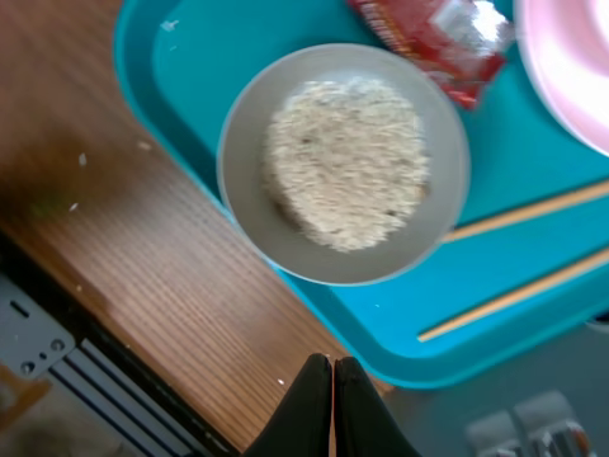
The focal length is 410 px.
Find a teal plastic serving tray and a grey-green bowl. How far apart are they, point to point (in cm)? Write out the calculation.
Teal plastic serving tray: at (196, 46), depth ≈ 22.6 cm
Grey-green bowl: at (327, 62), depth ≈ 21.2 cm
Offset in the image plane ≈ 7.5 cm
Depth offset = 22.6 − 21.2 = 1.4 cm
Total distance = √(offset in the image plane² + depth offset²) = √(7.5² + 1.4²) = 7.6 cm
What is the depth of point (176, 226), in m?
0.28
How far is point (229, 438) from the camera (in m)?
0.35
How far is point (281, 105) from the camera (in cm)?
22.5
